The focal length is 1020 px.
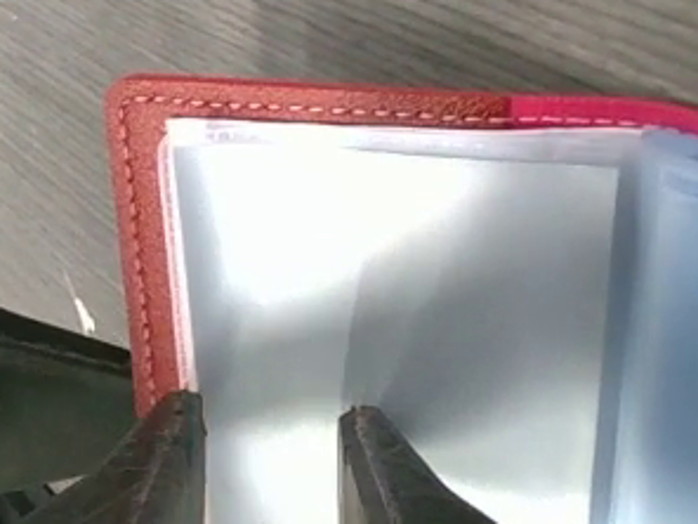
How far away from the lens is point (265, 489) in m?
0.157

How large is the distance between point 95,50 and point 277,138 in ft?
0.358

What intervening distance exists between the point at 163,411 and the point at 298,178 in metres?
0.036

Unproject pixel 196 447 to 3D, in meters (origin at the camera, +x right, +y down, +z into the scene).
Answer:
(-0.021, 0.025, 0.138)

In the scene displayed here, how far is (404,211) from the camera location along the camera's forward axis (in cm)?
13.5

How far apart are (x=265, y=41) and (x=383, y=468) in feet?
0.308

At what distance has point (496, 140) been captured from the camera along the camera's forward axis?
0.416ft

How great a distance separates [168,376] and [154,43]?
0.081 m

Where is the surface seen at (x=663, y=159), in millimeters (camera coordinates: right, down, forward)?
(35, -11, 117)

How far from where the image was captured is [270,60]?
0.594 ft

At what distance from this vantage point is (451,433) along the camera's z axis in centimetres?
14.5

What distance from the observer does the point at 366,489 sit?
0.108 metres

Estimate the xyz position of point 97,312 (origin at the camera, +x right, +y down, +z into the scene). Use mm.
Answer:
(-69, 14, 276)

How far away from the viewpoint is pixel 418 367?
0.143m

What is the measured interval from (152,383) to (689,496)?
0.082 metres

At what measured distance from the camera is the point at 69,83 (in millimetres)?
245

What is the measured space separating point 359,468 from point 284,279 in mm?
38

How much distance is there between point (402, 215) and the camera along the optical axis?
0.443ft
